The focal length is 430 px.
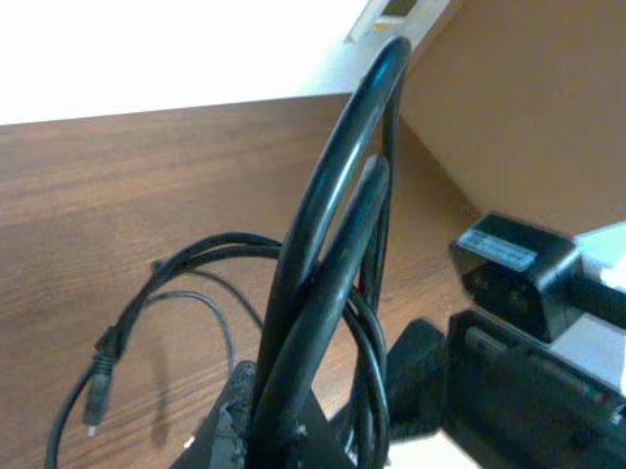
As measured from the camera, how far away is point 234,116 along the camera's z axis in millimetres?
711

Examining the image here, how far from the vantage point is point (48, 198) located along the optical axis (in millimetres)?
476

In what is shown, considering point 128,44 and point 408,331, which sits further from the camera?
point 128,44

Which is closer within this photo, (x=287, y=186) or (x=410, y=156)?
(x=287, y=186)

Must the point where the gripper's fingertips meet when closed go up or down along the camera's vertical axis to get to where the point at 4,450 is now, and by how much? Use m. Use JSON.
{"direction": "down", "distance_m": 0.153}

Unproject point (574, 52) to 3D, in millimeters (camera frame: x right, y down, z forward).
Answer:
(444, -311, 758)

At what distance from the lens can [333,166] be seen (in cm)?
7.6

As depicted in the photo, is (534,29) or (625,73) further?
(534,29)

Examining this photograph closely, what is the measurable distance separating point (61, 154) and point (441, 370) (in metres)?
0.52

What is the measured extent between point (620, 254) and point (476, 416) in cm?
9.3

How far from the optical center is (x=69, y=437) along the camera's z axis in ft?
1.21

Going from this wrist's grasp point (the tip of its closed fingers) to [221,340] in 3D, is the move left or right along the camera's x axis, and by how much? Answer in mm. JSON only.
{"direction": "left", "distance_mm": 99}

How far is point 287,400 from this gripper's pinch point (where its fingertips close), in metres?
0.03

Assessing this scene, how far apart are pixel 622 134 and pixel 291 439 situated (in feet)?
2.87

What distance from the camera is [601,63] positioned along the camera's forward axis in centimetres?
73.7

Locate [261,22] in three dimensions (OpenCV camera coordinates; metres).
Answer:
(-0.076, -0.308, 0.609)

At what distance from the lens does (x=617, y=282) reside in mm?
163

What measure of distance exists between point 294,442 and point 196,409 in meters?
0.42

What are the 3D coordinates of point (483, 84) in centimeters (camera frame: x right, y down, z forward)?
(33.6, -29.9, 86.9)

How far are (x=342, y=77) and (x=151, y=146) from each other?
0.44m

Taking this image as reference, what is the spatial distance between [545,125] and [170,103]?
67.0 cm

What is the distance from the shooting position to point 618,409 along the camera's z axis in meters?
0.16

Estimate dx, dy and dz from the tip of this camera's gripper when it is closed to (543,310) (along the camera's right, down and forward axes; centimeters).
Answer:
(9.2, -0.6, 6.6)

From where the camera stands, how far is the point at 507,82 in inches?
32.99

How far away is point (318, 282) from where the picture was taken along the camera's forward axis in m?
0.07

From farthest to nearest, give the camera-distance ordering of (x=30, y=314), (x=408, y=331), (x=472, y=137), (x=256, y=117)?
(x=472, y=137), (x=256, y=117), (x=30, y=314), (x=408, y=331)

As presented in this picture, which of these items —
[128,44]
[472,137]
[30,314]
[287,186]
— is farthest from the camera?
[472,137]
